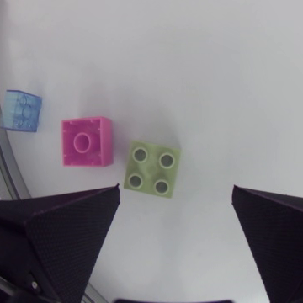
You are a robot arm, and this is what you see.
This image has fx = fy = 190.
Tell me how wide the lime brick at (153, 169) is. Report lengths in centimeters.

3.0 centimeters

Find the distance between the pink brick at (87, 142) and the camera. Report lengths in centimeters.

11.5 centimeters

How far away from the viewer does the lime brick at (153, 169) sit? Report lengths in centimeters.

11.2 centimeters

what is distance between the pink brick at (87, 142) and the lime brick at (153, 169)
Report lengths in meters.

0.047 meters

